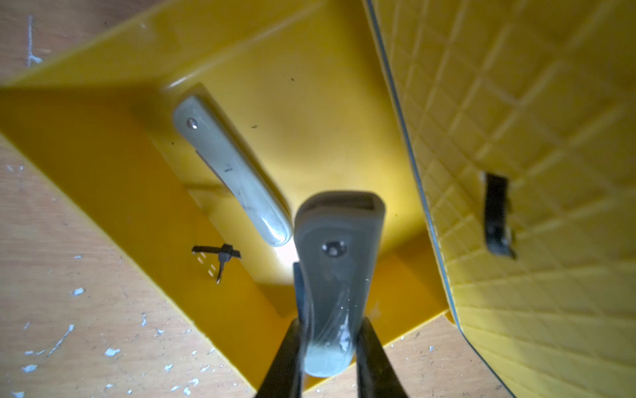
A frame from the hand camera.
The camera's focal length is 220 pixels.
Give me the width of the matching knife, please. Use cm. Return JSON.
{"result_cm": 2.1}
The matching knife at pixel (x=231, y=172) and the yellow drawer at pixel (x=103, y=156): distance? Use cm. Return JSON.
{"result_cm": 5.9}
